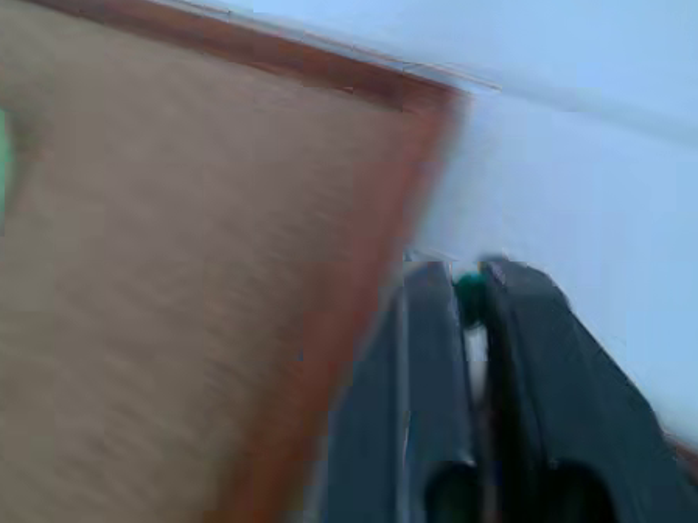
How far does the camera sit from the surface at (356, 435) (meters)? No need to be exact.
0.06
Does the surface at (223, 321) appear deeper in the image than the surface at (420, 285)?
yes
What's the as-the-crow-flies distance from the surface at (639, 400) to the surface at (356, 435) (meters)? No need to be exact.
0.03
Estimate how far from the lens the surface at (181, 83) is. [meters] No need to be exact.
0.25
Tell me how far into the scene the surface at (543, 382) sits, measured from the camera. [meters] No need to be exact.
0.07
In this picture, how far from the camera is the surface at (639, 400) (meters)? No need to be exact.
0.06
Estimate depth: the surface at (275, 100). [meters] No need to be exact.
0.24
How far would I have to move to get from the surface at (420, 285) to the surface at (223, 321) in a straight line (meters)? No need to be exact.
0.12
